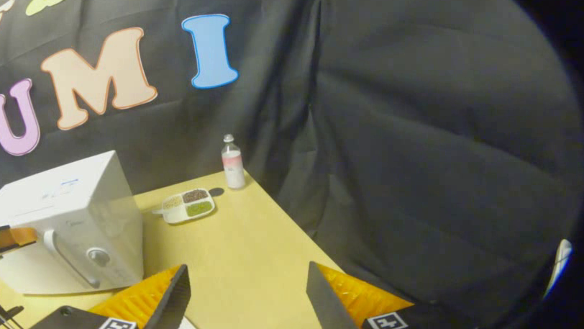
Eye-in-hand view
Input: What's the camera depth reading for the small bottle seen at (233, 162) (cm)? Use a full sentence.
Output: The camera is separated from the small bottle seen at (233, 162) by 68.1 cm.
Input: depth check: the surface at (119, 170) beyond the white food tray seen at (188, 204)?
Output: No
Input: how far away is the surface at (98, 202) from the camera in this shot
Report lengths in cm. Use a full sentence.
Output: From where the picture was taken, the surface at (98, 202) is about 27.6 cm away.
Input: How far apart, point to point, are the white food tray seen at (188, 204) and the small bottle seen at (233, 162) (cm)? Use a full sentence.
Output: The distance from the white food tray seen at (188, 204) to the small bottle seen at (233, 162) is 20.3 cm.
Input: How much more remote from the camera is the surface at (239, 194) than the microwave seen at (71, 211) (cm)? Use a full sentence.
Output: Relative to the microwave seen at (71, 211), the surface at (239, 194) is further back by 48.1 cm.
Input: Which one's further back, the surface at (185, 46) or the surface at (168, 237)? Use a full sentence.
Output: In terms of distance to the camera, between the surface at (185, 46) and the surface at (168, 237) the larger belongs to the surface at (185, 46).
